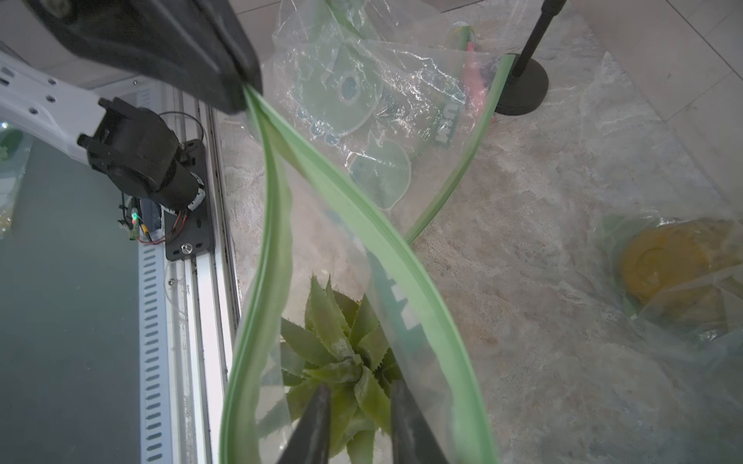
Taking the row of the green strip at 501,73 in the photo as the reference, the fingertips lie below it.
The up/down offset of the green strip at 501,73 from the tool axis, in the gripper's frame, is 12.0 centimetres up.
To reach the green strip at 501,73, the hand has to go right.
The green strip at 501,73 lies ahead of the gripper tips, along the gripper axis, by 28.5 centimetres.
